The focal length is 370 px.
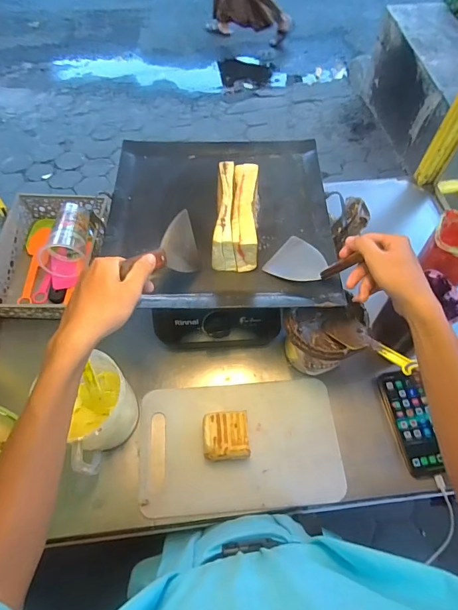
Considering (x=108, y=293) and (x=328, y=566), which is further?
(x=108, y=293)

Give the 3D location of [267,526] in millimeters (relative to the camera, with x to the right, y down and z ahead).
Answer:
(49, 283, 478)

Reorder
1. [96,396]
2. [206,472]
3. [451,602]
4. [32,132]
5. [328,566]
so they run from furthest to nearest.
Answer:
[32,132]
[206,472]
[96,396]
[328,566]
[451,602]

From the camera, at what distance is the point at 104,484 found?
0.583m

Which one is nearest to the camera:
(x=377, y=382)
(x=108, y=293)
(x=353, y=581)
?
(x=353, y=581)

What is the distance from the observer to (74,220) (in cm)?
76.9

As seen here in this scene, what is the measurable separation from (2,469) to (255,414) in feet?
1.294

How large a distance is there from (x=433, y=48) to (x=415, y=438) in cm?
212.2

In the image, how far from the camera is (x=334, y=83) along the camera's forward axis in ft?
8.221

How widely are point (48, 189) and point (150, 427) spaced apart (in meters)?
1.875

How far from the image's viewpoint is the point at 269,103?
242.7cm

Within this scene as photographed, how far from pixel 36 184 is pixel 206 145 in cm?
167.3

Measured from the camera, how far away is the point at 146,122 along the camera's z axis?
2.450 m

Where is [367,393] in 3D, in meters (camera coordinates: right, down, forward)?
(0.242, 0.155, 0.656)

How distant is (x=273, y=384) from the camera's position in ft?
2.180

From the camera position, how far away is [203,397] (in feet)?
2.118

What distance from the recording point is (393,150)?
225.9cm

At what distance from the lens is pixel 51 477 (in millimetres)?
360

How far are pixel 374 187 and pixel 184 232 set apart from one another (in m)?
0.596

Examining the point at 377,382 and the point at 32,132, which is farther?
the point at 32,132

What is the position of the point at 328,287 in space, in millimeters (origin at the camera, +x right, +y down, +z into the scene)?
(157, -28, 594)

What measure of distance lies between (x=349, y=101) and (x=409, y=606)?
2.603 meters

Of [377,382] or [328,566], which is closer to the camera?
[328,566]
